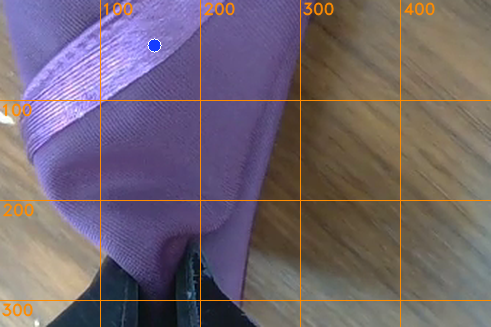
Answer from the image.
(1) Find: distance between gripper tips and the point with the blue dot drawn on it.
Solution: 2.6 in.
